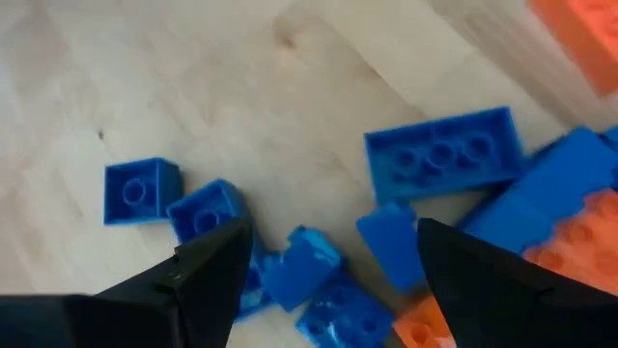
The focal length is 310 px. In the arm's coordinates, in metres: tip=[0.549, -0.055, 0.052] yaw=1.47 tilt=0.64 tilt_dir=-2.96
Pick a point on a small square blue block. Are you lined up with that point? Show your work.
Small square blue block: at (299, 270)
Spot straight below the gripper: (352, 239)
Offset right in the picture: about -0.020 m
Offset up in the picture: about -0.014 m
Picture right, in the arm's axes = (cos(yaw), sin(yaw)) = (cos(1.47), sin(1.47)) = (0.101, 0.995)
Picture up, in the arm's axes = (-sin(yaw), cos(yaw)) = (-0.995, 0.101)
Move = offset right * picture right + offset up * picture up = -0.020 * (0.101, 0.995) + (-0.014) * (-0.995, 0.101) = (0.012, -0.021) m
New position = tip + move = (0.549, -0.055) + (0.012, -0.021) = (0.561, -0.076) m
Distance to move = sqrt(0.012^2 + (-0.021)^2) = 0.024 m
Lined up (within 0.02 m)? 0.024 >= 0.02, so no
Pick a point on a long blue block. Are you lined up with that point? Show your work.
Long blue block: at (387, 230)
Spot straight below the gripper: (352, 239)
Offset right in the picture: about 0.016 m
Offset up in the picture: about 0.002 m
Picture right, in the arm's axes = (cos(yaw), sin(yaw)) = (cos(1.47), sin(1.47)) = (0.101, 0.995)
Picture up, in the arm's axes = (-sin(yaw), cos(yaw)) = (-0.995, 0.101)
Move = offset right * picture right + offset up * picture up = 0.016 * (0.101, 0.995) + 0.002 * (-0.995, 0.101) = (0.000, 0.016) m
New position = tip + move = (0.549, -0.055) + (0.000, 0.016) = (0.549, -0.039) m
Distance to move = sqrt(0.000^2 + 0.016^2) = 0.016 m
Lined up (within 0.02 m)? 0.016 < 0.02, so yes
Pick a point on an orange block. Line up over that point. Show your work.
Orange block: at (580, 20)
Spot straight below the gripper: (352, 239)
Offset right in the picture: about 0.110 m
Offset up in the picture: about 0.097 m
Picture right, in the arm's axes = (cos(yaw), sin(yaw)) = (cos(1.47), sin(1.47)) = (0.101, 0.995)
Picture up, in the arm's axes = (-sin(yaw), cos(yaw)) = (-0.995, 0.101)
Move = offset right * picture right + offset up * picture up = 0.110 * (0.101, 0.995) + 0.097 * (-0.995, 0.101) = (-0.085, 0.119) m
New position = tip + move = (0.549, -0.055) + (-0.085, 0.119) = (0.464, 0.064) m
Distance to move = sqrt((-0.085)^2 + 0.119^2) = 0.146 m
Lined up before moving (within 0.02 m)? 0.146 >= 0.02, so no
